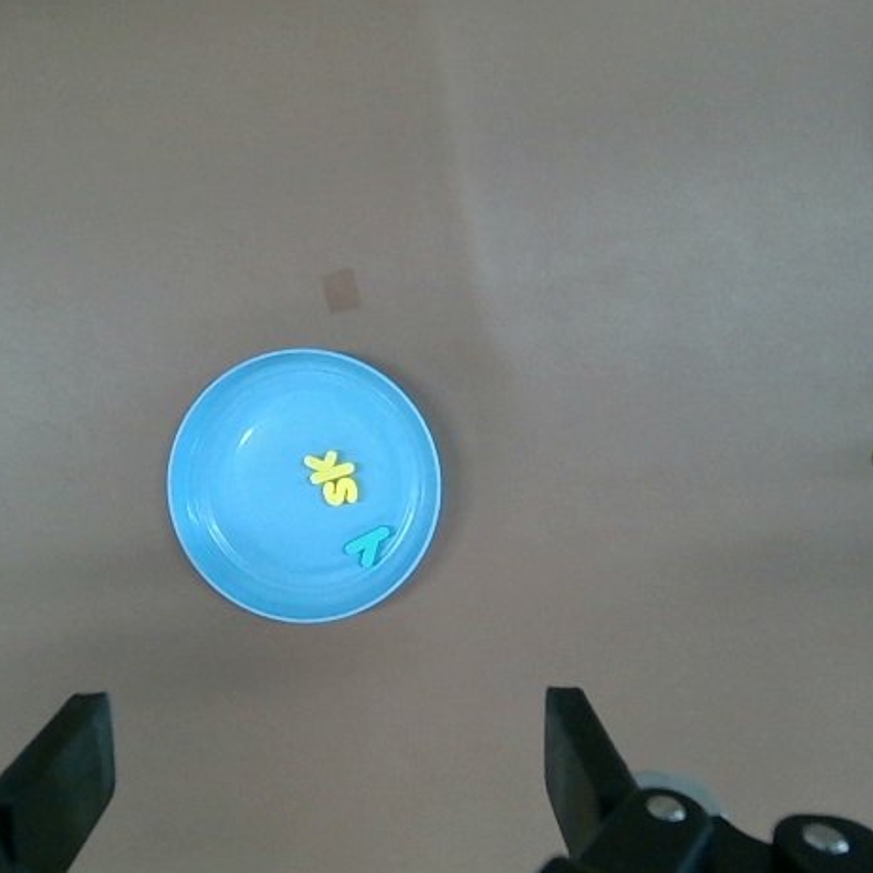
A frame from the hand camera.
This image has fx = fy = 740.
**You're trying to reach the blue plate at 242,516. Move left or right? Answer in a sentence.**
Relative to the gripper, the blue plate at 242,516 is on the left.

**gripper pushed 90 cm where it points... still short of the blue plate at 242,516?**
Nope

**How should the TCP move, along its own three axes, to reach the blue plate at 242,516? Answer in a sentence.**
The hand-frame displacement from the fingertips to the blue plate at 242,516 is 9.2 cm left, 3.8 cm down and 38.4 cm forward.

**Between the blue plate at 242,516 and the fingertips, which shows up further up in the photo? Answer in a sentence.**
In the photo, the blue plate at 242,516 appears further up.

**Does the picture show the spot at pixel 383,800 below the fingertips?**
Yep.

